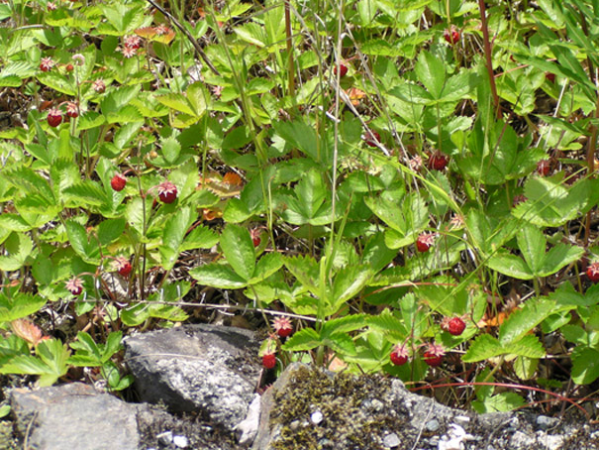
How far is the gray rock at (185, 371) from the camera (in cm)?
183.3
